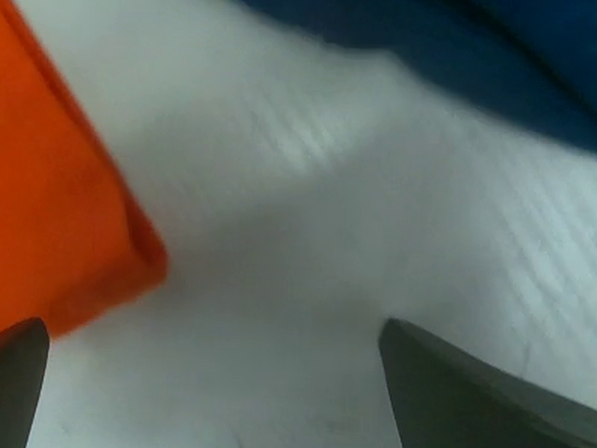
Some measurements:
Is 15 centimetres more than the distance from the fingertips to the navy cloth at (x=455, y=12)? yes
